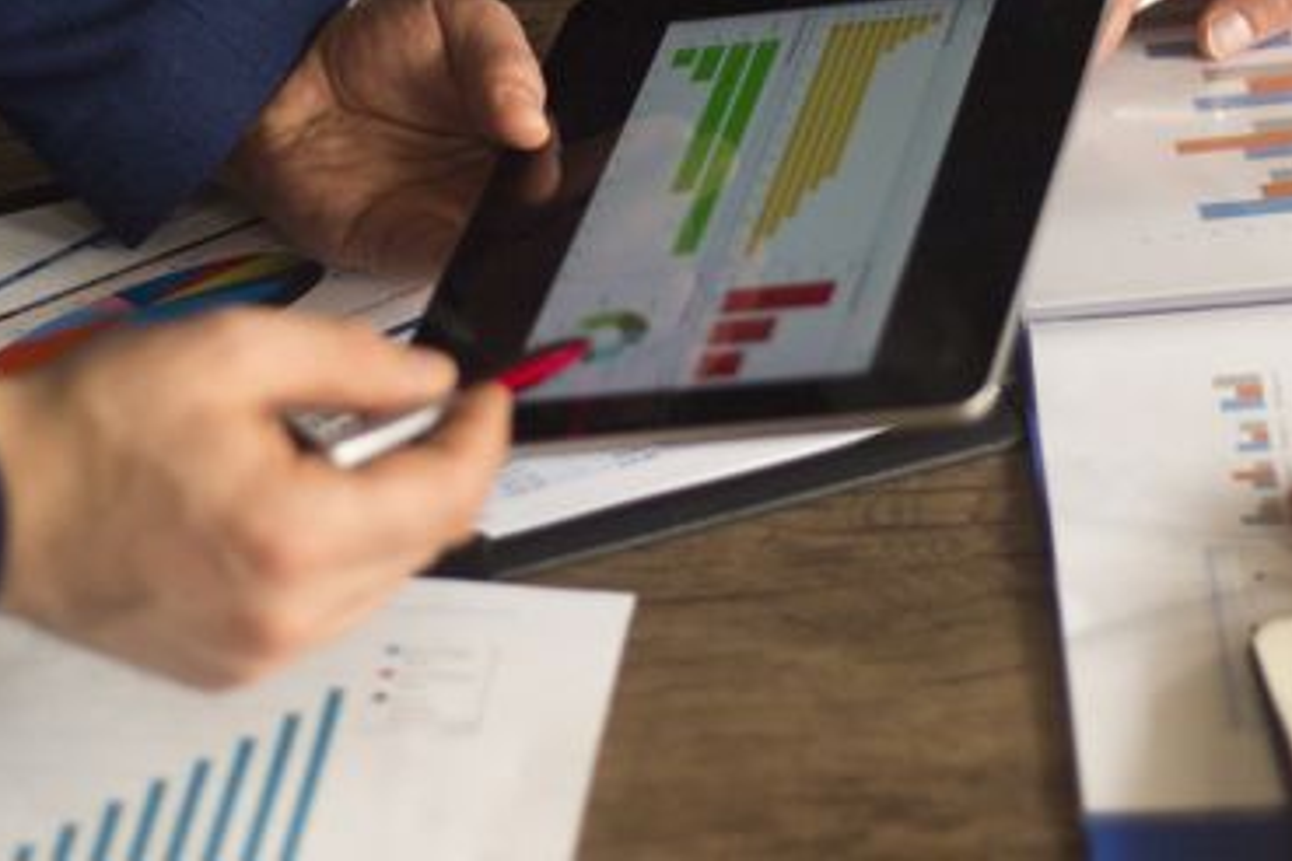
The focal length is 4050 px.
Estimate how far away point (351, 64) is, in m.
1.25
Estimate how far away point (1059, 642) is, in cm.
106.5
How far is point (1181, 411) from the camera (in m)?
1.12
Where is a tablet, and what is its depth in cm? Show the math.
Pixel: (775, 201)
Edge pixels: (460, 362), (1104, 5)
Apparent span = sqrt((1104 - 460)**2 + (362 - 5)**2) = 736 px
Actual span ~ 20.0 cm
Depth = focal length * actual span / apparent span = 4050 * 20.0 / 736 = 110.1 cm
